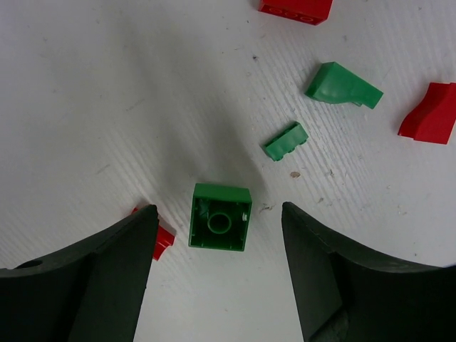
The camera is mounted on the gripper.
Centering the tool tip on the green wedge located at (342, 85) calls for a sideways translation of 6 cm right.
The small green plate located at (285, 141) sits 5 cm from the gripper's fingertips.
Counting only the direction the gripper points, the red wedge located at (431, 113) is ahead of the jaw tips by 4 cm.
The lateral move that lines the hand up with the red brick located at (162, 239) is 4 cm left.
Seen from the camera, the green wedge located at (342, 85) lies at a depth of 14 cm.
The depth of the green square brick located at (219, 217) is 16 cm.
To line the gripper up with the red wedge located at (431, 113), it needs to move 11 cm right.
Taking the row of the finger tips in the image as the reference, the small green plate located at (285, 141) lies above it.
